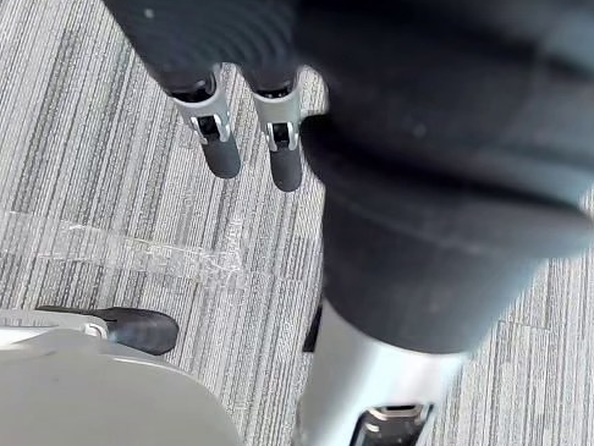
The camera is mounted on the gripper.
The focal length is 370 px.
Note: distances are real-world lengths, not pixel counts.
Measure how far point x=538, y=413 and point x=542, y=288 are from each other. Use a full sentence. The straight-line distance between point x=538, y=413 and point x=542, y=288 is 11.6 inches.
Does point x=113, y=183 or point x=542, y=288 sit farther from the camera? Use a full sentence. Comparing how far point x=113, y=183 and point x=542, y=288 are from the camera, the farther is point x=542, y=288.
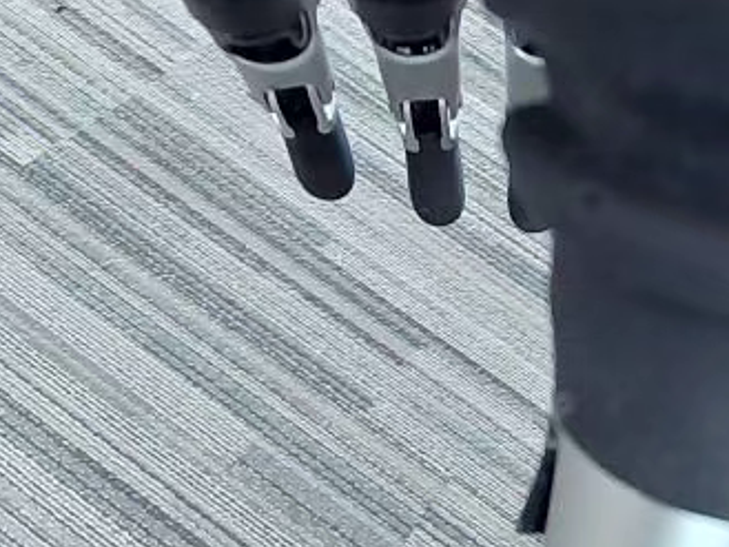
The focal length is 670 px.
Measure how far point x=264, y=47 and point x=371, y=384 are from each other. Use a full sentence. The straight-line distance between point x=264, y=47 and point x=371, y=384 is 18.6 inches.
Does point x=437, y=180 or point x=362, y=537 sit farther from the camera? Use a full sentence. Comparing how far point x=437, y=180 and point x=362, y=537 are from the camera, the farther is point x=362, y=537.
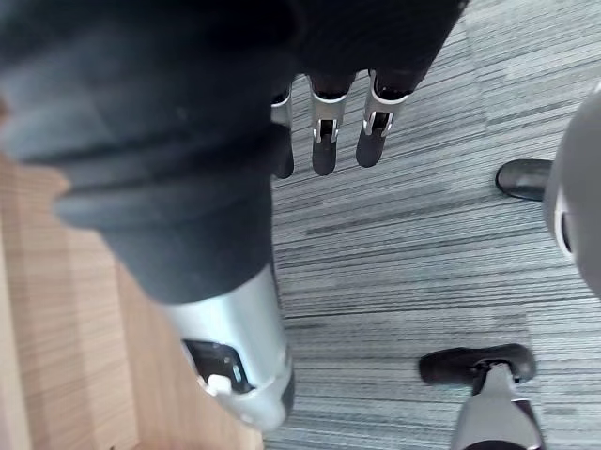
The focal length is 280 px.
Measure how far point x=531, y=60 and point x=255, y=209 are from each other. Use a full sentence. The straight-line distance between point x=531, y=60 and point x=255, y=209 is 27.2 inches.
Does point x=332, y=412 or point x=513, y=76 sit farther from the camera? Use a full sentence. Comparing how far point x=332, y=412 and point x=513, y=76 are from the camera, the farther is point x=332, y=412.
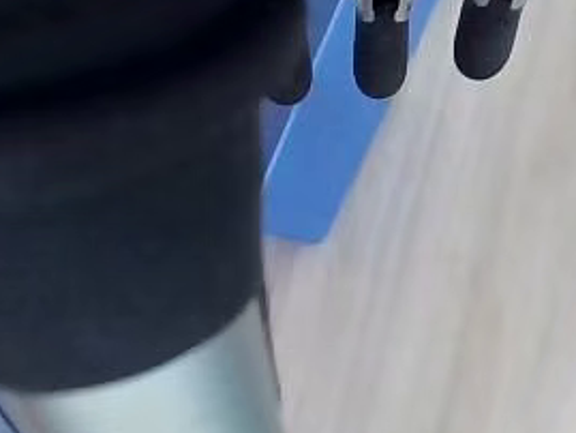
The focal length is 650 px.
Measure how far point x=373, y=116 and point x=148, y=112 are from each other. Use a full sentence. The straight-line distance between point x=373, y=116 and point x=148, y=112 is 7.4 inches.
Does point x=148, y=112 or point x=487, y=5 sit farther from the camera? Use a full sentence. Comparing how far point x=148, y=112 and point x=487, y=5 are from the camera, the farther is point x=487, y=5.
